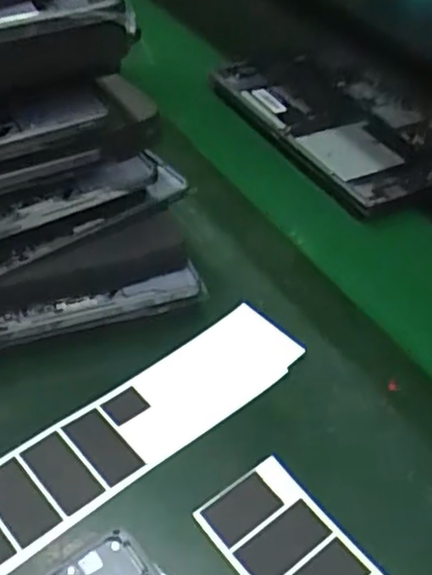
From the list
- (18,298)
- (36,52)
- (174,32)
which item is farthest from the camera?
(174,32)

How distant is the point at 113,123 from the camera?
0.37 m

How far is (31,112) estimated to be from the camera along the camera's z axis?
350 millimetres

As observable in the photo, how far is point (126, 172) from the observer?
42.5 cm

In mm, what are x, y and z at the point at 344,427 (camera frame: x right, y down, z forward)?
(76, 83, 389)

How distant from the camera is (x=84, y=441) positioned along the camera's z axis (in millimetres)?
377

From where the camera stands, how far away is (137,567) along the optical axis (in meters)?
0.30

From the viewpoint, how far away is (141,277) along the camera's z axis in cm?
43.5

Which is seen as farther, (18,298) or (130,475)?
(18,298)

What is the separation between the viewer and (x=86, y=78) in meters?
0.35

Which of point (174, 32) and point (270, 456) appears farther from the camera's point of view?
point (174, 32)

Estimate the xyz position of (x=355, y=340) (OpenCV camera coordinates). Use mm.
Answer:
(92, 35, 439)

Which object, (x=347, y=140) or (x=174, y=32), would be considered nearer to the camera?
(x=347, y=140)

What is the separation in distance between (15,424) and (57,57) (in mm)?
204

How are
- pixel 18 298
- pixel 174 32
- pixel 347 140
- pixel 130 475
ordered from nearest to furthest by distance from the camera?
1. pixel 130 475
2. pixel 18 298
3. pixel 347 140
4. pixel 174 32

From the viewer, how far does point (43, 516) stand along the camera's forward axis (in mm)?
341

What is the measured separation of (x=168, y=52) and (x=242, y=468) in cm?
51.3

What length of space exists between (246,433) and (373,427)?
7.7 centimetres

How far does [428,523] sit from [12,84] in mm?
311

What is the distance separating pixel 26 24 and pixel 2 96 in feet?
0.13

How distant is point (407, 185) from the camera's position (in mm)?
578

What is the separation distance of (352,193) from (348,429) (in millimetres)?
247

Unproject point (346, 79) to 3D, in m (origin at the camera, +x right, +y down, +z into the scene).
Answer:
(0.138, -0.218, 0.716)
